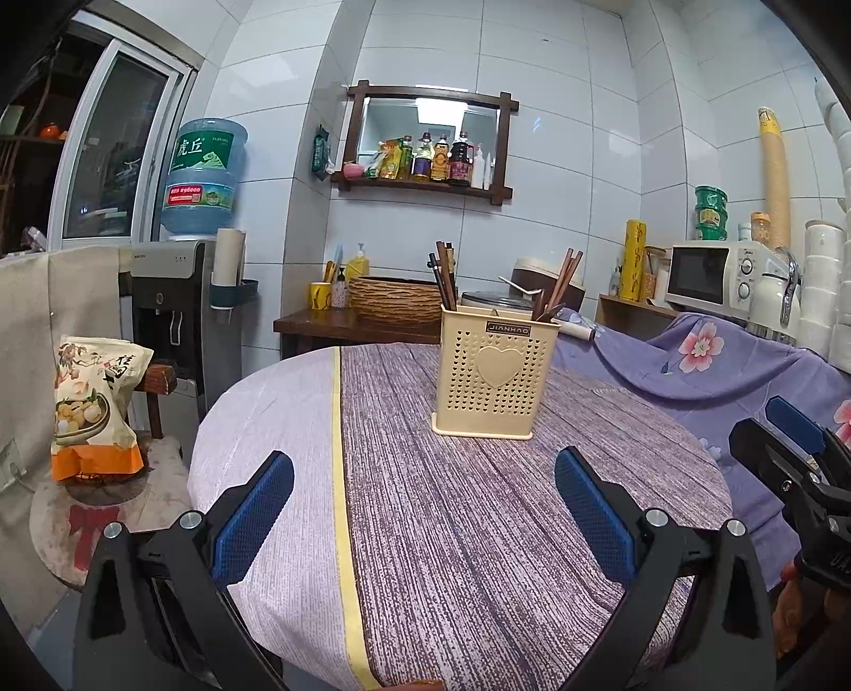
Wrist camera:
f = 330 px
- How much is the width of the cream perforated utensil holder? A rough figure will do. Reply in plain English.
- To fit around the cream perforated utensil holder, the fingers should spread 13 cm.
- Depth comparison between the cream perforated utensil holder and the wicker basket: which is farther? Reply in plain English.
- Given the cream perforated utensil holder and the wicker basket, the farther one from the lens is the wicker basket.
